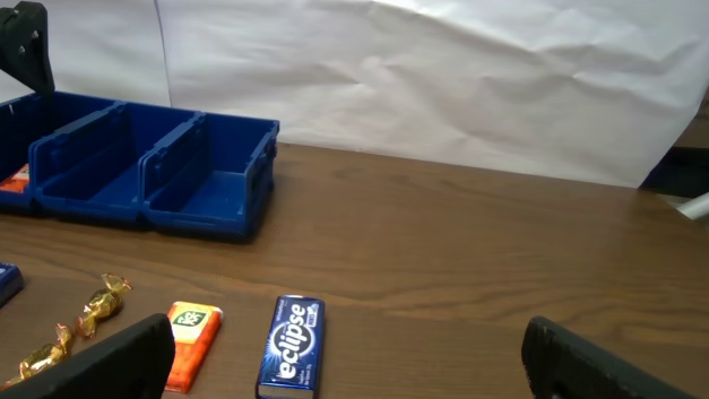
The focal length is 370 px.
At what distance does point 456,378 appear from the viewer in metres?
0.277

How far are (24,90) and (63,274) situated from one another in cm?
44.2

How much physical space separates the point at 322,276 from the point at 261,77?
338 millimetres

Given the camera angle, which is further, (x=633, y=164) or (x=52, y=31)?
(x=633, y=164)

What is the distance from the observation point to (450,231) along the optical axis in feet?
1.483

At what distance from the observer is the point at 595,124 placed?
0.592m

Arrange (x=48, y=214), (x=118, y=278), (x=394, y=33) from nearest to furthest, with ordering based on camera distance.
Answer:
(x=118, y=278), (x=48, y=214), (x=394, y=33)

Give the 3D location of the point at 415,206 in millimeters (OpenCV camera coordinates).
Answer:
(81, 9, 493)

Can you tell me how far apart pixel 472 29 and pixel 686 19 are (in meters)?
0.294

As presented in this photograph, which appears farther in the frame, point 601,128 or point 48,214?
point 601,128

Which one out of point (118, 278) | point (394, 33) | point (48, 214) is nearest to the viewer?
point (118, 278)

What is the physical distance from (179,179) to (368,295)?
0.238 m

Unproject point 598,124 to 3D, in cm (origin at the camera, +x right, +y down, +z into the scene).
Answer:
(39.0, -11.9, 59.2)

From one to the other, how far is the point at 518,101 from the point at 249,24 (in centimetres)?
41.2

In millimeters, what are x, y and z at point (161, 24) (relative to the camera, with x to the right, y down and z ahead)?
(-272, -247, 517)

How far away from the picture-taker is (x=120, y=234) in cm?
36.4

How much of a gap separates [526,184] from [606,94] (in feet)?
0.578

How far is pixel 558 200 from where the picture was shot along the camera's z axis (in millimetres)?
569

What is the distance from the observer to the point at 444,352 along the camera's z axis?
29.6 cm

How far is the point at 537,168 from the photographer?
63.5cm

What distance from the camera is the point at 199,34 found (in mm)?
521

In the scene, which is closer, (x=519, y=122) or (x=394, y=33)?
(x=394, y=33)

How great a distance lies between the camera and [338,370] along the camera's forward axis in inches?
10.57
